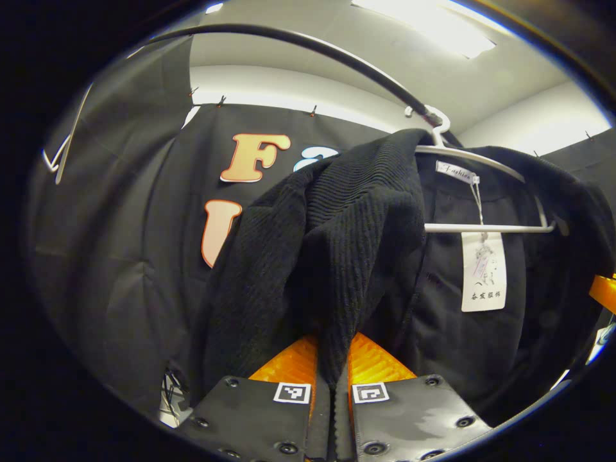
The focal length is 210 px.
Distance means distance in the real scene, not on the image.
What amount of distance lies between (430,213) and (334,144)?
0.899 m

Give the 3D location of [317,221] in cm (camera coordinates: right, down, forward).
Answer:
(0.7, -0.8, 14.5)

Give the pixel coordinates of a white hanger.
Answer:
[482,227]

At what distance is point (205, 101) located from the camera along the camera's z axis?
91.6 cm

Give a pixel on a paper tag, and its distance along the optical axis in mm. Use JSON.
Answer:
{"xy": [484, 273], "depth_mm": 128}

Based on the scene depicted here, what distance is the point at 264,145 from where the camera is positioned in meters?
0.853

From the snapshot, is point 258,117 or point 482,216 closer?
point 482,216

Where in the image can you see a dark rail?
(327, 49)

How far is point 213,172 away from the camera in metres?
0.781

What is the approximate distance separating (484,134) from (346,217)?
8.897 ft

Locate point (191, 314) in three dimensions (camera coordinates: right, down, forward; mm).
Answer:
(-509, 393, 708)

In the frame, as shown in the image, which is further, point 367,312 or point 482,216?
point 482,216

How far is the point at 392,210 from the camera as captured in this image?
12.5cm

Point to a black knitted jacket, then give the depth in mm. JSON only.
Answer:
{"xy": [334, 257], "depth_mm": 122}

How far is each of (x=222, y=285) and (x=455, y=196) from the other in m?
0.233

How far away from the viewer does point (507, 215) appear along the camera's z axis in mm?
132

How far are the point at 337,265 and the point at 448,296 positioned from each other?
0.107m

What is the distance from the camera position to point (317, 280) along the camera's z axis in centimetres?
13.2

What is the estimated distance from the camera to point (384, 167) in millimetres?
137

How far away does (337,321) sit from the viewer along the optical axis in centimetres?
11.3

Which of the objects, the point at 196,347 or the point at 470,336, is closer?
the point at 470,336
